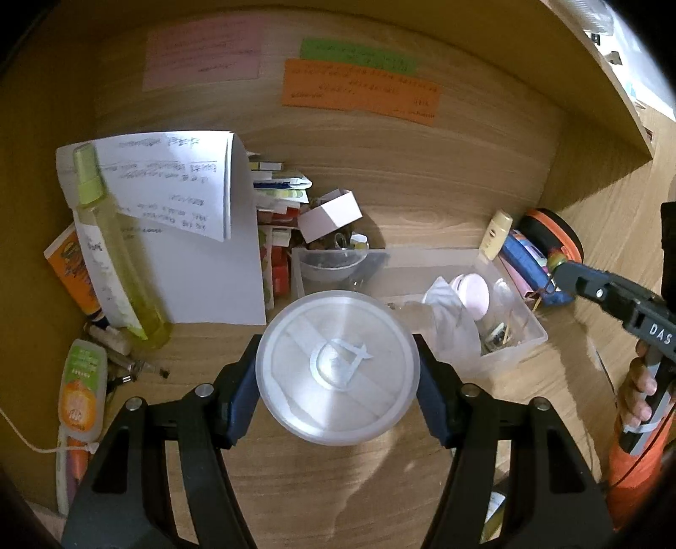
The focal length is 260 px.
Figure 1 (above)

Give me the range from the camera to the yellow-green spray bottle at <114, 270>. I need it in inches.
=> 6.2 inches
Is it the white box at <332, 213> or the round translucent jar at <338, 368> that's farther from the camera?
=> The white box
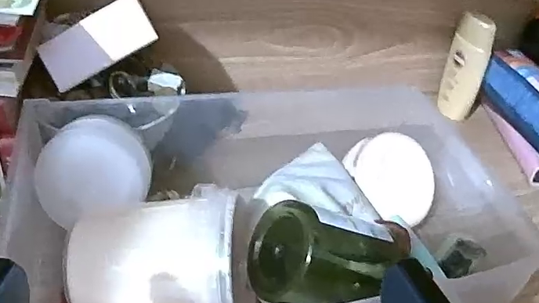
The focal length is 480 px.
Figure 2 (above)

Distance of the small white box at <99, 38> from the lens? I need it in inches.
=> 11.3 inches
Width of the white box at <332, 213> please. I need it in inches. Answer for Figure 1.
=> 1.3 inches
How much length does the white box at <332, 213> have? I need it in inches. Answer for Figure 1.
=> 2.8 inches
